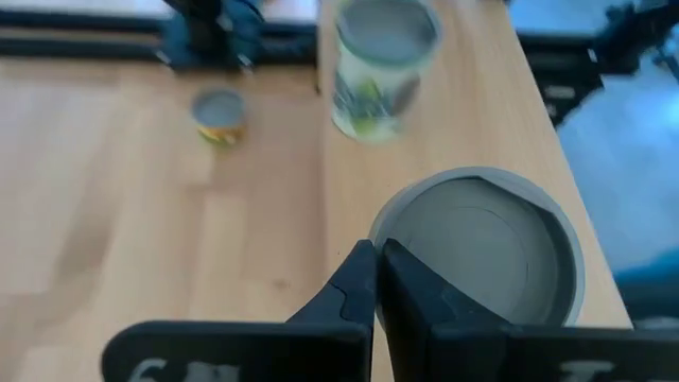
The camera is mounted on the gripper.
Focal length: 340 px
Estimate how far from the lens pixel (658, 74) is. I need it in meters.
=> 1.765 meters from the camera.
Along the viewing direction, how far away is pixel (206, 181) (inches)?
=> 16.0 inches or so.
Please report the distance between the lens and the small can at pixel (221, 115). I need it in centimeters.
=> Estimated at 41.2 centimeters.
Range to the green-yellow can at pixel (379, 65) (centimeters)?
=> I'd estimate 20.6 centimeters.
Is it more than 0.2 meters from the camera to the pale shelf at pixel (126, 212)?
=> Yes
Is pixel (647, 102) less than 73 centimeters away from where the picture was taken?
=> No
